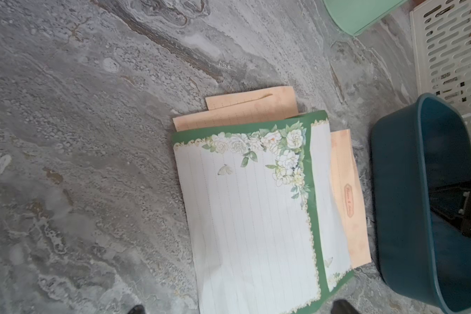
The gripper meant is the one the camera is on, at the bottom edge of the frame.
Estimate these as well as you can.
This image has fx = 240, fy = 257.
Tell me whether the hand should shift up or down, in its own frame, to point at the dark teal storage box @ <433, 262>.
Down.
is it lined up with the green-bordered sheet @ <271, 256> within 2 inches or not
No.
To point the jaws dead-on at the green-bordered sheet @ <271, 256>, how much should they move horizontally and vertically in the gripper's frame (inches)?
Right by 1.0 inches and down by 2.4 inches.
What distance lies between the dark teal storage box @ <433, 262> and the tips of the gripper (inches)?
9.9 inches.
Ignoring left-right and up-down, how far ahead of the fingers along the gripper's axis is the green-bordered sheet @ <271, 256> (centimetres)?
8.9 centimetres.
